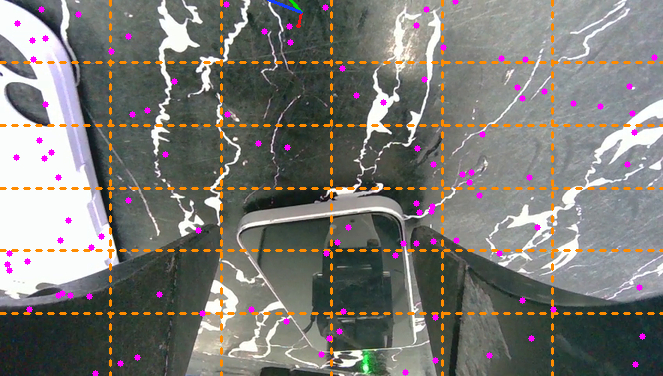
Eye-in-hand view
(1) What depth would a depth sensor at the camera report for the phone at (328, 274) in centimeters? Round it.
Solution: 17
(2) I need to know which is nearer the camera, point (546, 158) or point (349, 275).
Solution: point (546, 158)
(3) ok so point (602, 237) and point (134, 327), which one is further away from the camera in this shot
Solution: point (602, 237)
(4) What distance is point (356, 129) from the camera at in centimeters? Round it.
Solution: 12
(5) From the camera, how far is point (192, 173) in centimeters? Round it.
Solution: 13
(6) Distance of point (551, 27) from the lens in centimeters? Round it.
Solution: 9
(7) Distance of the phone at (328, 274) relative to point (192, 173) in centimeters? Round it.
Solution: 8
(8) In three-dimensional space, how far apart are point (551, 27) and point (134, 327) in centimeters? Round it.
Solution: 14
